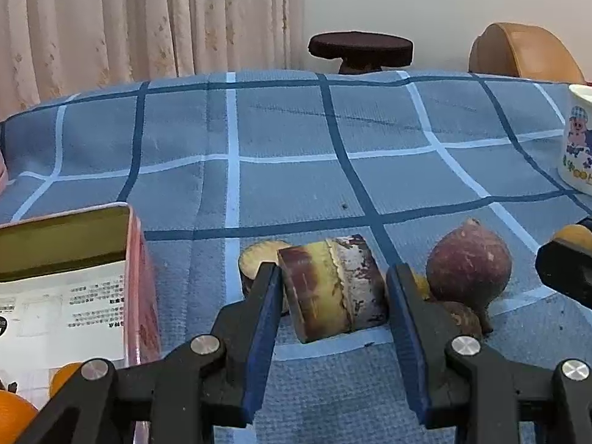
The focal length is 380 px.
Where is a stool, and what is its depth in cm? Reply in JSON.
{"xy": [361, 49], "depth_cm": 194.2}
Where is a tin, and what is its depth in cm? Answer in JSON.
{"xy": [46, 223], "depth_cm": 18.7}
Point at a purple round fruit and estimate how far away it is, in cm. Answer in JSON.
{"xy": [470, 273], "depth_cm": 17.6}
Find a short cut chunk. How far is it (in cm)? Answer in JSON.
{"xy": [333, 287], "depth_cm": 10.7}
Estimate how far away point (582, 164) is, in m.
0.314
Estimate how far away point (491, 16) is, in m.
2.169
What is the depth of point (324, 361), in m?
0.172
